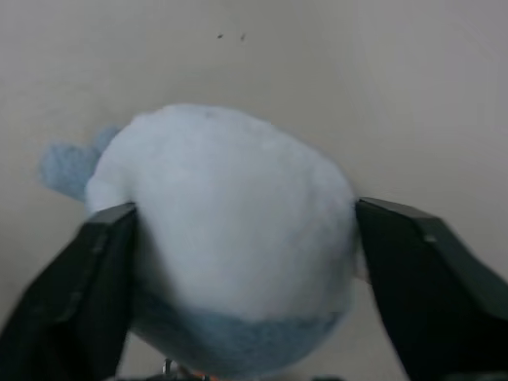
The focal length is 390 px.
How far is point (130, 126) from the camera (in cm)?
10.0
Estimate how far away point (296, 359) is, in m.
0.09
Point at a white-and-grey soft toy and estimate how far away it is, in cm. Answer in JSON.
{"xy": [244, 269], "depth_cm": 8.2}
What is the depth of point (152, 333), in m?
0.09
